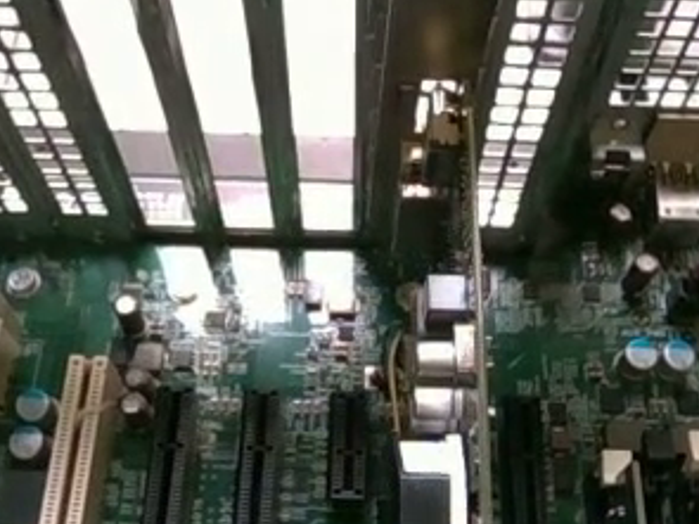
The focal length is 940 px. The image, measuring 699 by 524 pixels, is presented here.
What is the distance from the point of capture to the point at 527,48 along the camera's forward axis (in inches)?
6.88

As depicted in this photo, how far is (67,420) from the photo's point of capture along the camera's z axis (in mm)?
214

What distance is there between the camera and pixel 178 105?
19.7 centimetres

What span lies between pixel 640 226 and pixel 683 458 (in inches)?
2.62

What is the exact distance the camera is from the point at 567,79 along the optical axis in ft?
0.602

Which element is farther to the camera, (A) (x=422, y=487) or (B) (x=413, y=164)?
(B) (x=413, y=164)

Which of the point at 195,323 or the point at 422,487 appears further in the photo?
the point at 195,323

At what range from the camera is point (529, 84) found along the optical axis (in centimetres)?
18.5

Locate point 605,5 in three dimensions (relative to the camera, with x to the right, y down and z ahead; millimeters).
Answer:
(46, -46, 164)

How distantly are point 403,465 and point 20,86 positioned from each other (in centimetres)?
11.0

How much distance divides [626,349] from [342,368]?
70 mm

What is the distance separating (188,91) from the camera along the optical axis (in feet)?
0.634

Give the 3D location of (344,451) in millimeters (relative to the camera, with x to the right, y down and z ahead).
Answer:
(-1, 43, 214)

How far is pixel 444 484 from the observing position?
0.149m

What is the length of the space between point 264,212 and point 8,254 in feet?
0.230

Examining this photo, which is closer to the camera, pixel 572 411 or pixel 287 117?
pixel 287 117

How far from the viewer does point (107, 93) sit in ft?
0.638
